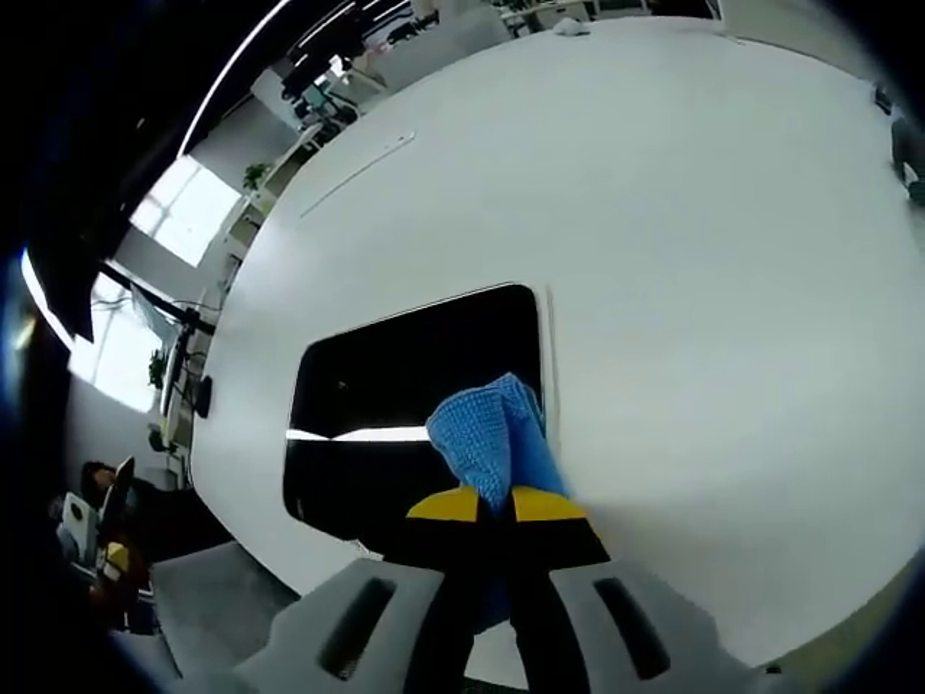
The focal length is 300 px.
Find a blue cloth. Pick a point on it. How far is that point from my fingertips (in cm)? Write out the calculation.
Where the fingertips would meet: pixel (505, 474), depth ≈ 12.8 cm
Blue cloth: pixel (486, 430), depth ≈ 9.9 cm
Forward = object depth - fingertip depth = 9.9 - 12.8 = -2.9 cm
Right of the fingertips ≈ -0.9 cm
Down from the fingertips ≈ -2.9 cm
Straight-line distance = sqrt(forward^2 + right^2 + down^2) = sqrt((-2.9)^2 + (-0.9)^2 + (-2.9)^2) = 4.2 cm
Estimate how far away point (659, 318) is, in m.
0.127
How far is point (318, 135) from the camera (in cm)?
274.0
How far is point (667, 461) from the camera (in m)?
0.104
